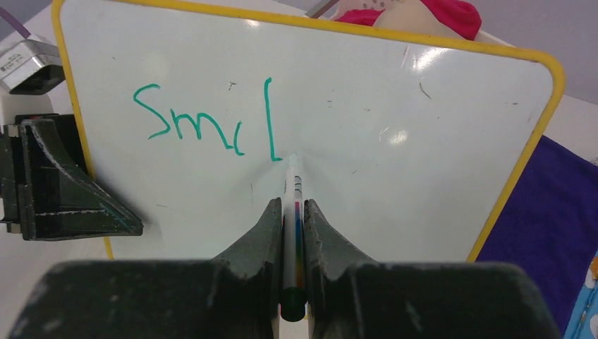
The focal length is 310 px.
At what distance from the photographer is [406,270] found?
0.110ft

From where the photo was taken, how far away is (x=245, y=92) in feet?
0.736

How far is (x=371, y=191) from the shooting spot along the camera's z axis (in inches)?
9.74

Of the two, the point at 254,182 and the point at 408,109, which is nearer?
the point at 408,109

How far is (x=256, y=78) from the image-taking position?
8.66 inches

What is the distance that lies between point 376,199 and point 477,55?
12.4cm

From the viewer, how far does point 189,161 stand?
0.826ft

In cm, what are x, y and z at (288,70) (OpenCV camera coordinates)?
(-0.6, -7.1, 21.6)

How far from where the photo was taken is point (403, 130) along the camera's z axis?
8.86 inches

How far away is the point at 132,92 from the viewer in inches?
9.17

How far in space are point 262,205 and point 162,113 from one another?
0.357 ft

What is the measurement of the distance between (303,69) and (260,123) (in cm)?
5.1

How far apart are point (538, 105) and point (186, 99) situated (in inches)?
9.77

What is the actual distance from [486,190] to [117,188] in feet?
1.022

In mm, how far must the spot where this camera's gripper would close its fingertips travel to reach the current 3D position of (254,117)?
104

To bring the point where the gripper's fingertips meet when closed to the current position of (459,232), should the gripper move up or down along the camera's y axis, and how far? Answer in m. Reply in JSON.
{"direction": "down", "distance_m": 0.035}

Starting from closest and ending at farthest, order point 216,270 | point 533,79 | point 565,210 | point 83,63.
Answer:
point 216,270
point 533,79
point 83,63
point 565,210

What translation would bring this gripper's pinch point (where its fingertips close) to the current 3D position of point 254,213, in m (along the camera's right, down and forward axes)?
(-0.036, 0.021, 0.118)

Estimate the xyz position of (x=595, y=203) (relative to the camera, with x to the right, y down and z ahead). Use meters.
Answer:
(0.388, 0.043, 0.394)

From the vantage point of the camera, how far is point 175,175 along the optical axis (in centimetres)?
26.0

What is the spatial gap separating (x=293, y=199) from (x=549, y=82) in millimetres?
186

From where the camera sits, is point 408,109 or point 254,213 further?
point 254,213

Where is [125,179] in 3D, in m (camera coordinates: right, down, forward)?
(-0.152, 0.007, 0.267)

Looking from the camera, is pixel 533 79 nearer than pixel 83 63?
Yes

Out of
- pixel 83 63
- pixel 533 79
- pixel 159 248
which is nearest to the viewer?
pixel 533 79

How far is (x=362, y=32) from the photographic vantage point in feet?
0.657

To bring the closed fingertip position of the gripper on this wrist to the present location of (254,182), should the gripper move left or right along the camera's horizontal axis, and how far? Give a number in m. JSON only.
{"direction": "left", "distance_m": 0.034}
